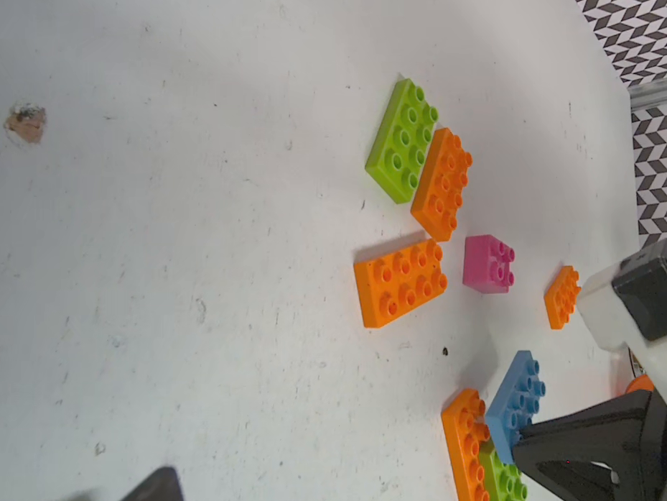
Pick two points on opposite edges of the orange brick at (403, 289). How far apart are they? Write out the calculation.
Real size ≈ 3.0 cm
Edges: (392, 254), (410, 309)
Size in pixels = sqrt((410 - 392)^2 + (309 - 254)^2) = 58 px
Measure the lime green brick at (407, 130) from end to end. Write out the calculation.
Real size ≈ 6.6 cm
Edges: (385, 191), (423, 90)
Size in pixels = sqrt((423 - 385)^2 + (191 - 90)^2) = 108 px
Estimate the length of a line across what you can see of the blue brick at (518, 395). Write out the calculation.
Real size ≈ 6.6 cm
Edges: (495, 447), (535, 360)
Size in pixels = sqrt((535 - 495)^2 + (447 - 360)^2) = 96 px
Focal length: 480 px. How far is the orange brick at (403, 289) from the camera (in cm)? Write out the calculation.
Depth = focal length * real size / size in pixels = 480 * 3.0 / 58 = 24.8 cm
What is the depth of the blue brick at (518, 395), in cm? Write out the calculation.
Depth = focal length * real size / size in pixels = 480 * 6.6 / 96 = 33.0 cm
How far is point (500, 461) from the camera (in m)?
0.305
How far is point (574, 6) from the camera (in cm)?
61.6
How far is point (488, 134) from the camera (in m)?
0.389
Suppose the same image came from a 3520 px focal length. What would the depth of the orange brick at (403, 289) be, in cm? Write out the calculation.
Depth = focal length * real size / size in pixels = 3520 * 3.0 / 58 = 182.1 cm
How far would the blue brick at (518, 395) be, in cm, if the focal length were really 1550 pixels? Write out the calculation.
Depth = focal length * real size / size in pixels = 1550 * 6.6 / 96 = 106.6 cm
